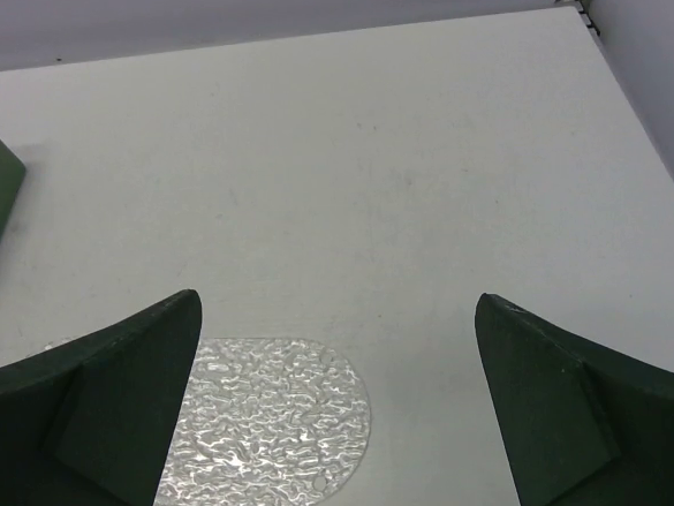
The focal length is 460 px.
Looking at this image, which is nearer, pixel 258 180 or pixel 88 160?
pixel 258 180

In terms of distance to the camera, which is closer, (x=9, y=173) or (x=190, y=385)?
(x=190, y=385)

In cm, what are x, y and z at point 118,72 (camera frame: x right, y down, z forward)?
(-27.1, -22.4, 55.9)

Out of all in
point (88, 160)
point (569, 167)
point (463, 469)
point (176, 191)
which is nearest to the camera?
point (463, 469)

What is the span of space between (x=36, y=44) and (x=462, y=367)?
0.678 meters

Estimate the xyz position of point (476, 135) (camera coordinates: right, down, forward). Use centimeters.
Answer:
(13.7, -11.5, 44.1)

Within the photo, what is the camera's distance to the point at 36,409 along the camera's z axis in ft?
0.233

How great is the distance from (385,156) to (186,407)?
0.922ft

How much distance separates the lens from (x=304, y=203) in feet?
1.378

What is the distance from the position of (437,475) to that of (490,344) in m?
0.199

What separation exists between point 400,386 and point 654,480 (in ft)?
0.880

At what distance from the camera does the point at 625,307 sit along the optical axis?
0.336m

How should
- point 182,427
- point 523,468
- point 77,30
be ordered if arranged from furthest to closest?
point 77,30
point 182,427
point 523,468

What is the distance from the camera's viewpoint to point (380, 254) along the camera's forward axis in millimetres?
384

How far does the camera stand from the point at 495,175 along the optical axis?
0.413m

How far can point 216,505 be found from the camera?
0.983 ft

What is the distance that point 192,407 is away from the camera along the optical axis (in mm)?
335

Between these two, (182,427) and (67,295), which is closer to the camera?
(182,427)

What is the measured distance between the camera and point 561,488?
91mm

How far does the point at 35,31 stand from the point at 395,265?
0.580 meters

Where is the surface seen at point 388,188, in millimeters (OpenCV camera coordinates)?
(48, -60, 419)

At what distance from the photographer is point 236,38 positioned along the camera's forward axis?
0.599 meters

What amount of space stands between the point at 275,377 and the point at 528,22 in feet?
1.615
